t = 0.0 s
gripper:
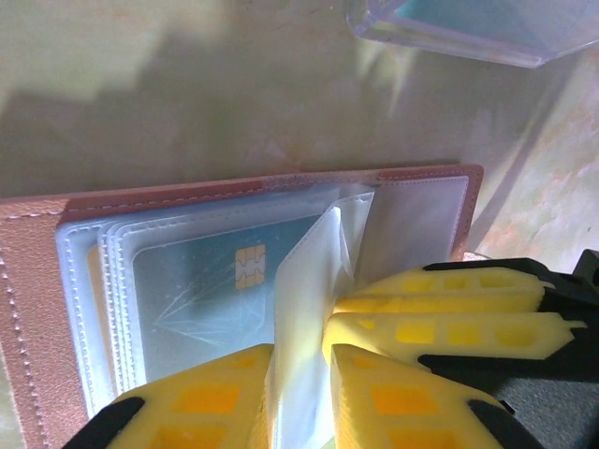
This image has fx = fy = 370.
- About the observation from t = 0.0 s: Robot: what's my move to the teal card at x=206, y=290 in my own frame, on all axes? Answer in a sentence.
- In the end effector's own frame, reaching the teal card at x=206, y=290 takes a move of 24 mm to the left, 14 mm up and 2 mm forward.
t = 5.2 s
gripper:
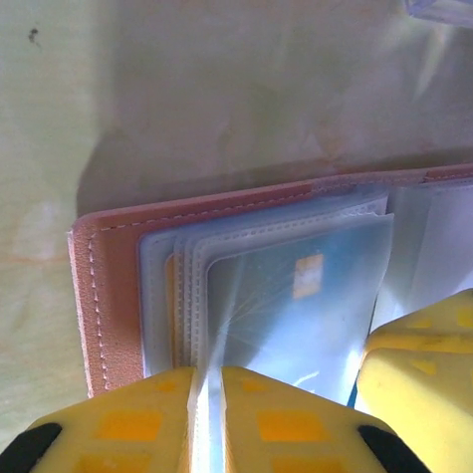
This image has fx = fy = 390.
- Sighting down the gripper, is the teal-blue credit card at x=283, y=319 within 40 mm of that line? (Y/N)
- Y
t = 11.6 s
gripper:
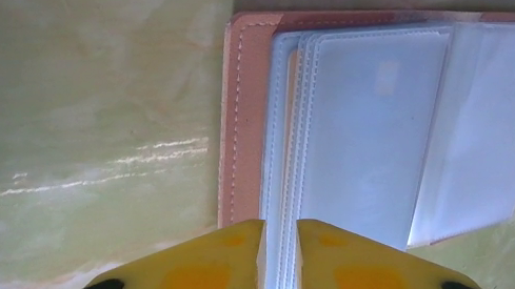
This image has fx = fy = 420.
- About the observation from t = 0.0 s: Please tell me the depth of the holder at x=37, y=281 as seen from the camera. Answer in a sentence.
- The picture puts the holder at x=37, y=281 at a depth of 77 mm.
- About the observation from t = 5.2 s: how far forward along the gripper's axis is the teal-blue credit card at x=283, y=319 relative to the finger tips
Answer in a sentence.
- Along the tool axis, the teal-blue credit card at x=283, y=319 sits beyond the tool tip by 6 mm.
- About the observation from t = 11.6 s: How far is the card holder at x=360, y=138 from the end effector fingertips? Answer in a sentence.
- The distance from the fingertips to the card holder at x=360, y=138 is 45 mm.
